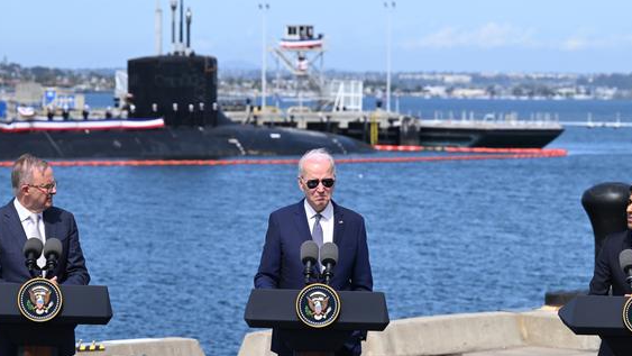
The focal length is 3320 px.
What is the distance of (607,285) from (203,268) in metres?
60.8

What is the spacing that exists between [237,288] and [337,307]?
174ft

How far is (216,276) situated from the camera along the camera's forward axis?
245 feet

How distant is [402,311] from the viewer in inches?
2450

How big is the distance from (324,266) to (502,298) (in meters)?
53.7

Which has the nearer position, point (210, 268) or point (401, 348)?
point (401, 348)

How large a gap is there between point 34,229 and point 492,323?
13.6m

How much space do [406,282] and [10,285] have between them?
57.2 m

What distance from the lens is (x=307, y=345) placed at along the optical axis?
16374 mm

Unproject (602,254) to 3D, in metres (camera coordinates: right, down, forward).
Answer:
(1.54, 0.41, 17.91)

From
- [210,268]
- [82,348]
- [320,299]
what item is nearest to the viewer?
[320,299]

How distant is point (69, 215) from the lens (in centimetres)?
1791

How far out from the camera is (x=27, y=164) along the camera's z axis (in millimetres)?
17304

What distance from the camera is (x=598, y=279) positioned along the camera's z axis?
1784cm

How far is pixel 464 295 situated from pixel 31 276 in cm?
5243

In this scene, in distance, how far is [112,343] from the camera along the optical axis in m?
26.6

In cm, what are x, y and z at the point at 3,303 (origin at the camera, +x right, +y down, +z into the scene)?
(-154, 62, 1638)

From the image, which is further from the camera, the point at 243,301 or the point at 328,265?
the point at 243,301

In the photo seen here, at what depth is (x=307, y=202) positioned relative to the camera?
57.2 ft

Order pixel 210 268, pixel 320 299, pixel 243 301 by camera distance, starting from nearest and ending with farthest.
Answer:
pixel 320 299 < pixel 243 301 < pixel 210 268

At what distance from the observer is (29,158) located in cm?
1740

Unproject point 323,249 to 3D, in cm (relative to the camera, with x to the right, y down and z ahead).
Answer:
(4, 35, 1614)

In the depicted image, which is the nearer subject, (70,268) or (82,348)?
(70,268)
